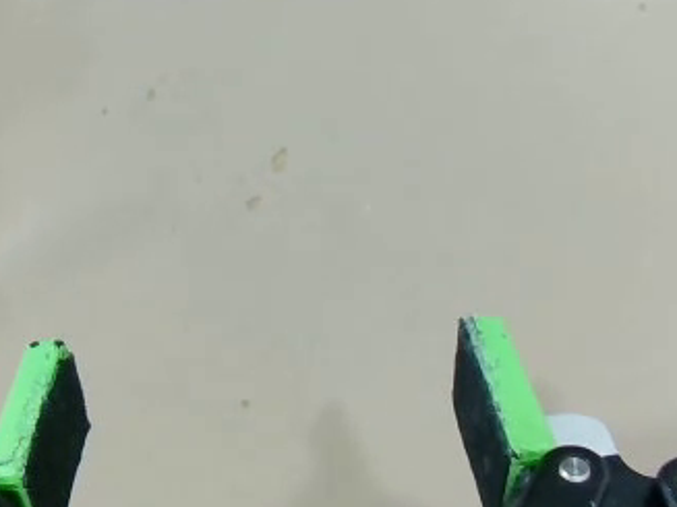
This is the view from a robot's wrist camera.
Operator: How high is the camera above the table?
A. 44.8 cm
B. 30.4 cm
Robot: B
